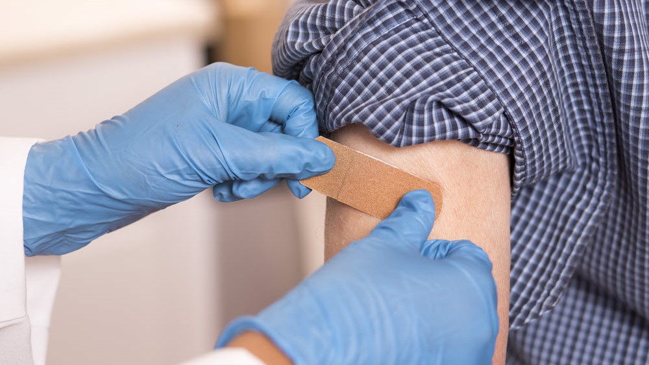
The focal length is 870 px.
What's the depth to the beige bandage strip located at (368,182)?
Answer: 44.7 cm
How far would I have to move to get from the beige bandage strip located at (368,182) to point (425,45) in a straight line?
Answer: 7.5 cm
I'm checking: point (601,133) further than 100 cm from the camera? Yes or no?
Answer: No
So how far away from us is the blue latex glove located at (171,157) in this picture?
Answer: 48.7 cm
